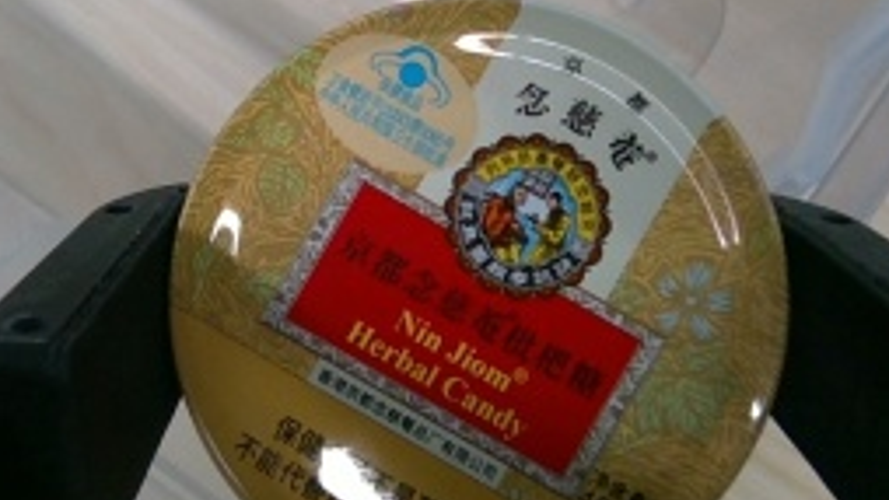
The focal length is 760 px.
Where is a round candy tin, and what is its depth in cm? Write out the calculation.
Position in the image: (477, 263)
Opposite edges: (173, 295), (785, 295)
Size in pixels = 785 − 173 = 612 px
Actual size ≈ 5.9 cm
Depth = focal length × actual size / size in pixels = 760 × 5.9 / 612 = 7.3 cm
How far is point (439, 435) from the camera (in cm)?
7.3
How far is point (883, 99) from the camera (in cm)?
22.7
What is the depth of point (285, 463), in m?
0.074
